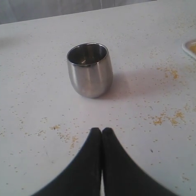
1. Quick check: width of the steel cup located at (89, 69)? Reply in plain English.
Measured across, the steel cup located at (89, 69) comes to 7.3 centimeters.
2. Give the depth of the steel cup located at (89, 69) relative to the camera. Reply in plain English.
The steel cup located at (89, 69) sits 30.4 centimeters from the camera.
